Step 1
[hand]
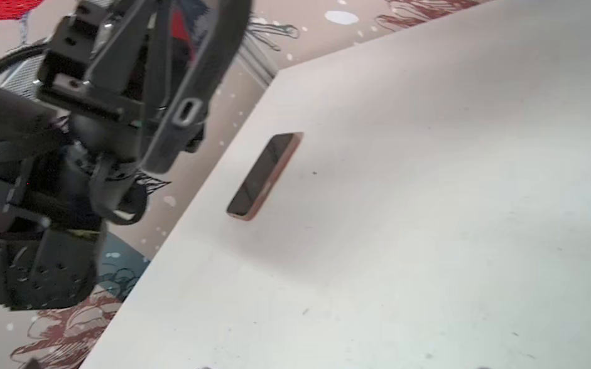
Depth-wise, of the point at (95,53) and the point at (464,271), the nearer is the point at (95,53).
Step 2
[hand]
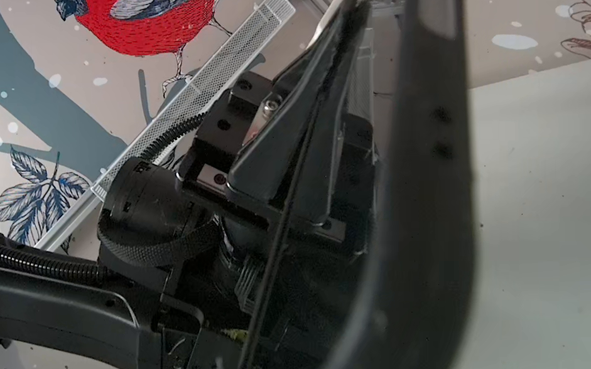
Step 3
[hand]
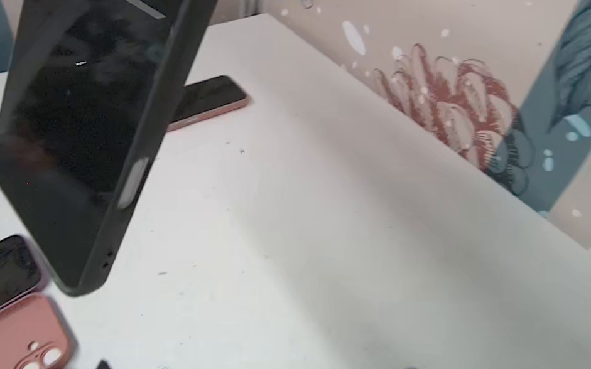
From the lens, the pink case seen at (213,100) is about 0.599 m away.
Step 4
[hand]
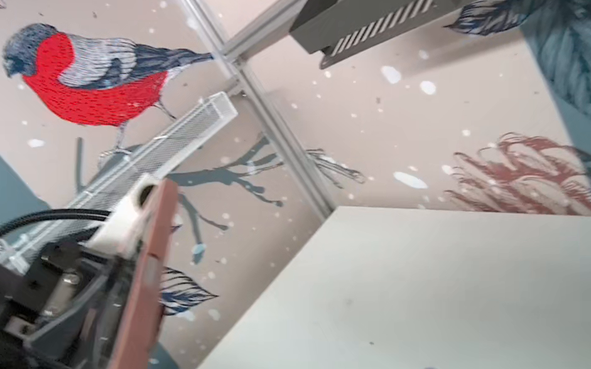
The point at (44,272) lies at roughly 0.276 m from the camera.
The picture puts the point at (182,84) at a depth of 0.868 m.
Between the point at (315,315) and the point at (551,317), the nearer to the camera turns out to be the point at (551,317).
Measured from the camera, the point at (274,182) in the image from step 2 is 0.176 m away.
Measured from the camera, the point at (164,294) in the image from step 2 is 0.268 m away.
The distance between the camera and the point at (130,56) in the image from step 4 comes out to 0.813 m.
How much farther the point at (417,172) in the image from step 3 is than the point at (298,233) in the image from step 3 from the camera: 0.094 m.
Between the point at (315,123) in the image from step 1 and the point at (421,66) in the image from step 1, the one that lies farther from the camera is the point at (315,123) in the image from step 1.
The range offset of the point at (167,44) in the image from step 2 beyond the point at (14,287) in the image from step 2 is 0.488 m.
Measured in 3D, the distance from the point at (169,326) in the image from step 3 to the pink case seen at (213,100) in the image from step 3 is 0.320 m.
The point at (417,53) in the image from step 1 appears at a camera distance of 0.578 m.
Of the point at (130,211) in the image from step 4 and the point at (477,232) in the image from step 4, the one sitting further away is the point at (477,232) in the image from step 4.
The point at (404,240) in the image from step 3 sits 0.486 m from the camera.
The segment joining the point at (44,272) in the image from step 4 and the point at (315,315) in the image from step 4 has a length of 0.512 m.
